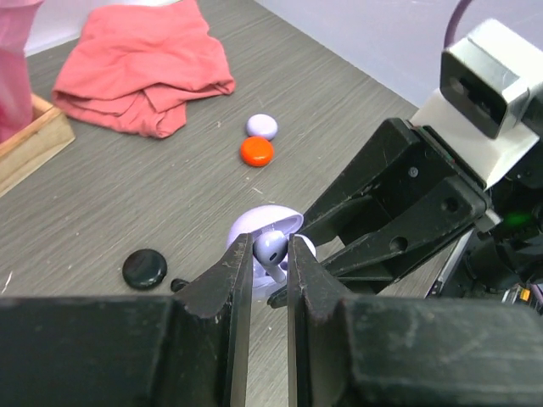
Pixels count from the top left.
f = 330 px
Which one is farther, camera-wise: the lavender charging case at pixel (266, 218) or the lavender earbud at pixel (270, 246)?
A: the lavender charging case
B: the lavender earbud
A
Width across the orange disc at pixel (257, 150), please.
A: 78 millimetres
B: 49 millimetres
B
